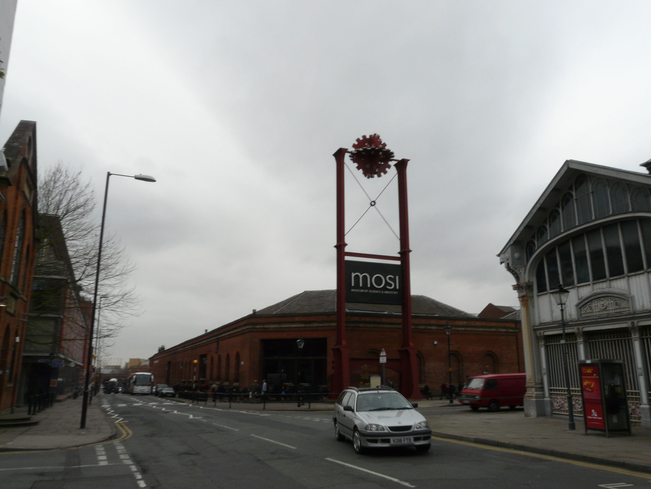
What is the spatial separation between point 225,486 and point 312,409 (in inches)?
792

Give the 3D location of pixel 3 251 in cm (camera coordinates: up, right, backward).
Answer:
(-27, -1208, -1814)

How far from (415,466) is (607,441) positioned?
19.9 feet

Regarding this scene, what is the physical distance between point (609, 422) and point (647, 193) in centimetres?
684

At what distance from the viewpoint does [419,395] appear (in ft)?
103

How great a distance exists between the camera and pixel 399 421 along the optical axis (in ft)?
34.7

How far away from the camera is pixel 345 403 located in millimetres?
12758

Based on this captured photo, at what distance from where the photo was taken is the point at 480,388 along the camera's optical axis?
81.3 ft

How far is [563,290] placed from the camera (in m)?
15.4

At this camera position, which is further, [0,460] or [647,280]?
[647,280]

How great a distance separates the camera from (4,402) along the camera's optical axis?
69.1ft

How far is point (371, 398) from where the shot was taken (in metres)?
11.9

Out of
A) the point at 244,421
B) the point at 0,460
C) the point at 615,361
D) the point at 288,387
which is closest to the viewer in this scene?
the point at 0,460

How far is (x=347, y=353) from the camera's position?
29.9 meters

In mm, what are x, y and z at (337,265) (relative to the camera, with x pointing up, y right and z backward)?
(-1304, 748, -30016)

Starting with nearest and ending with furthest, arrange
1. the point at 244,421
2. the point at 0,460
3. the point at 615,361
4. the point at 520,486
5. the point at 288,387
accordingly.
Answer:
the point at 520,486 → the point at 0,460 → the point at 615,361 → the point at 244,421 → the point at 288,387

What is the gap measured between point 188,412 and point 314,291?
2403cm

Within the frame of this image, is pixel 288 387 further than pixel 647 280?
Yes

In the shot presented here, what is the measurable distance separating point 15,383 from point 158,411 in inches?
280

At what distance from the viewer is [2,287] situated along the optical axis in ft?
58.4

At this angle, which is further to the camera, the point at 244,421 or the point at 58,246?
the point at 58,246

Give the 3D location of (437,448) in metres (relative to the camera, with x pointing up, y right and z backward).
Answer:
(-4.97, 2.73, -11.84)

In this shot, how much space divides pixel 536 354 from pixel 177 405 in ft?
82.7
